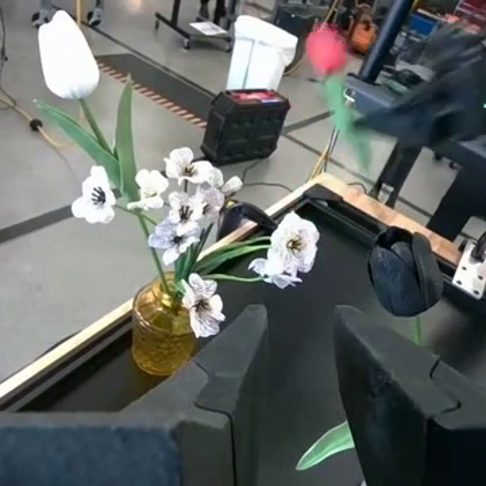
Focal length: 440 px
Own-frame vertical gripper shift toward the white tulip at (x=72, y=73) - up
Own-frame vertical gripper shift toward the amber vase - down
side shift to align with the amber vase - 10cm left
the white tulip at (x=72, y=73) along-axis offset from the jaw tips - 19cm
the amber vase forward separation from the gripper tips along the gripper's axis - 27cm
